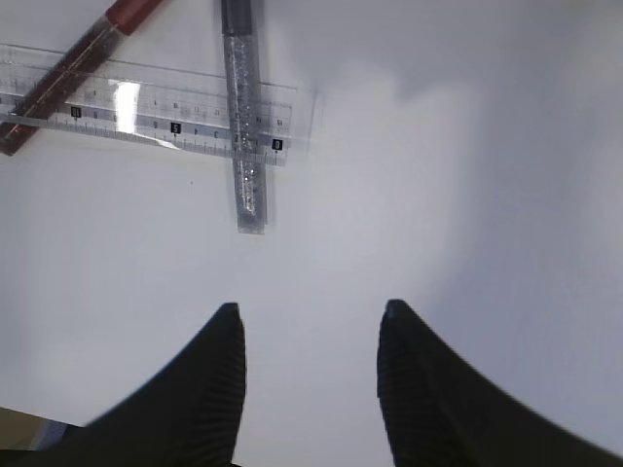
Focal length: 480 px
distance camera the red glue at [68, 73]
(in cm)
23.1

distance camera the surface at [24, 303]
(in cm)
29.7

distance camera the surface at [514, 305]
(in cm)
25.4

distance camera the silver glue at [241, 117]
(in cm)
22.7

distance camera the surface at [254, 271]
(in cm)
26.8

